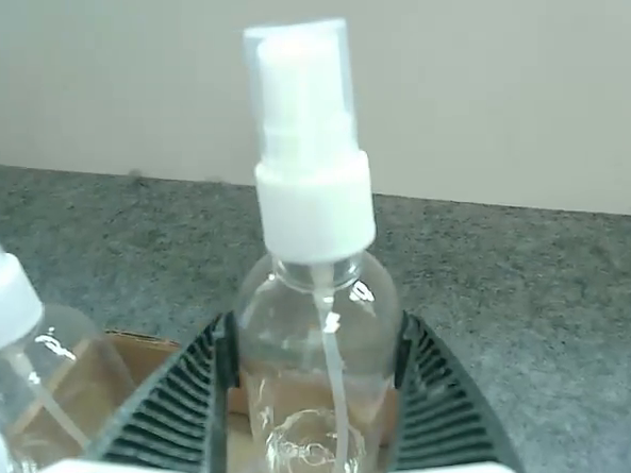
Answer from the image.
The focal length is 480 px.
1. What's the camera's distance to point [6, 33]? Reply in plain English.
It's roughly 31.0 cm from the lens.
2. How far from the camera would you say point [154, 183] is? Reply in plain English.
Around 35.5 cm.
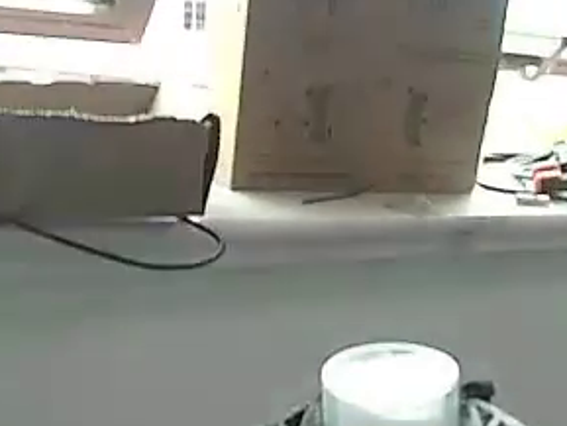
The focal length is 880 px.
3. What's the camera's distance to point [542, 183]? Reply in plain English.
It's roughly 63.9 cm from the lens.
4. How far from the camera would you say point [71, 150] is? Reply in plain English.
Around 41.2 cm.
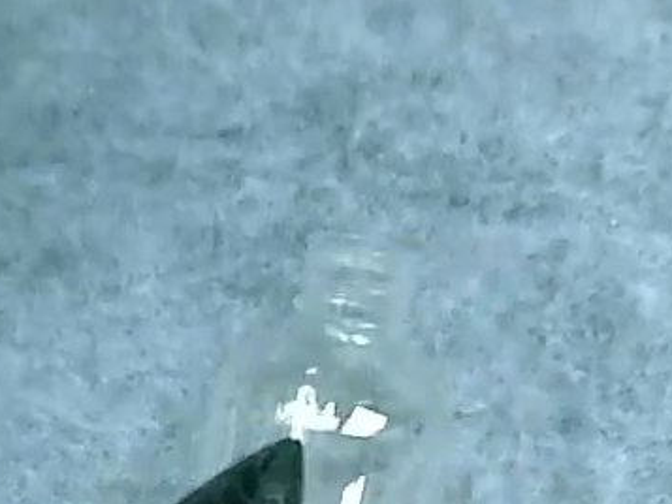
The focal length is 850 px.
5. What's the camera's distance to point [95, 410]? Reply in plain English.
It's roughly 15.8 cm from the lens.
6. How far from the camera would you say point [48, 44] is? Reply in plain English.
Around 15.2 cm.
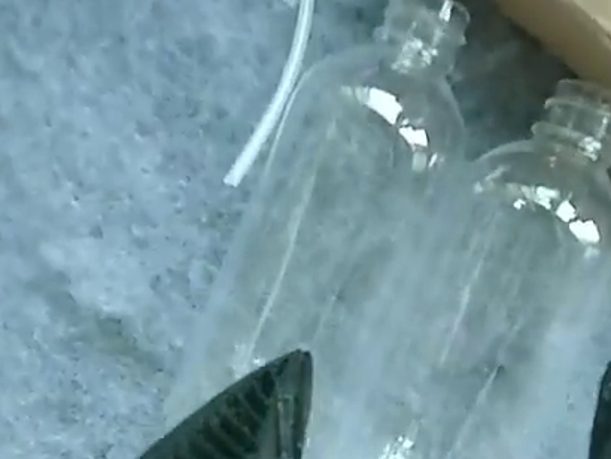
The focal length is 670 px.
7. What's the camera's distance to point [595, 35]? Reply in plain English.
It's roughly 12.8 cm from the lens.
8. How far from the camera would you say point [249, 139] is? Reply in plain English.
Around 17.7 cm.
